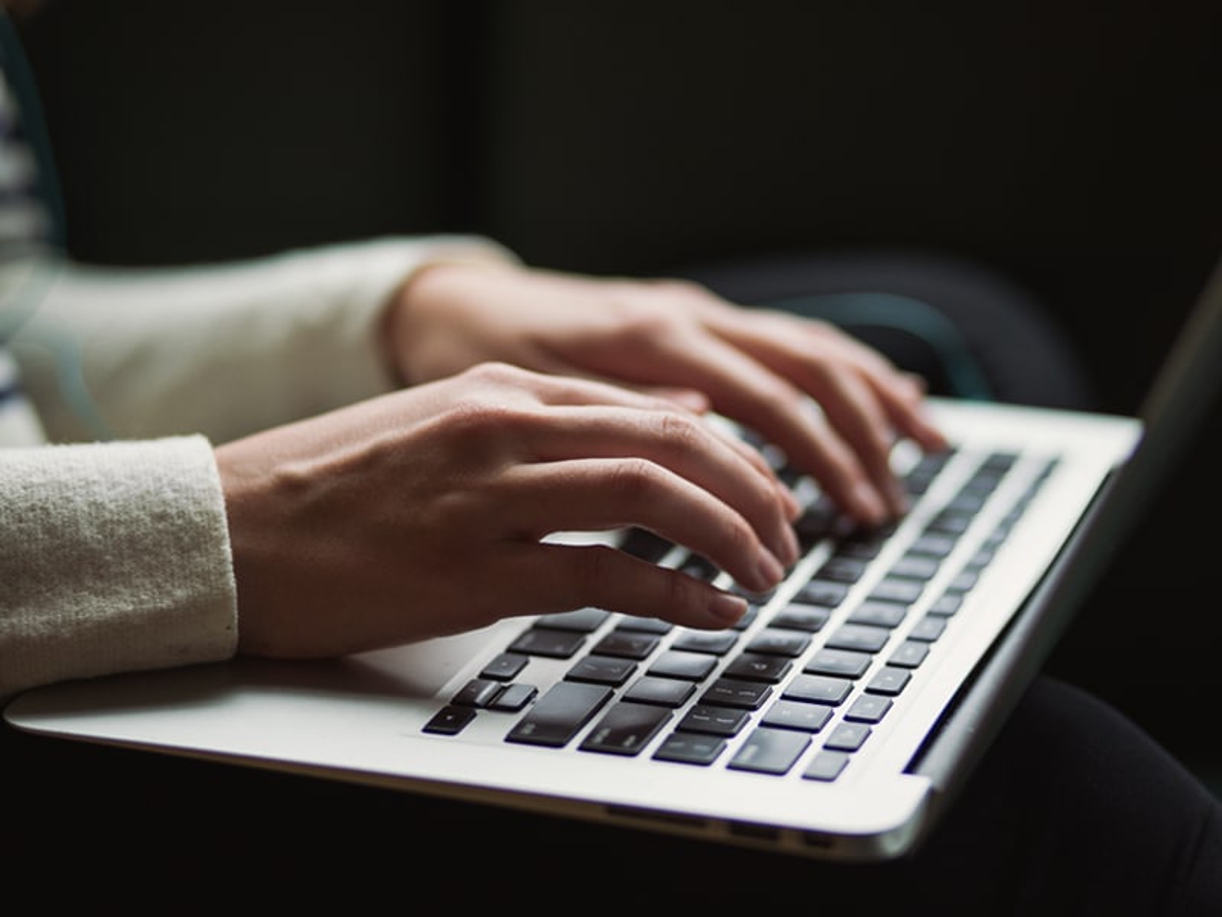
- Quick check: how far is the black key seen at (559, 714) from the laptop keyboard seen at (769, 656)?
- 0.067 metres.
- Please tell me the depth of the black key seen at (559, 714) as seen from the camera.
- 0.535 metres.
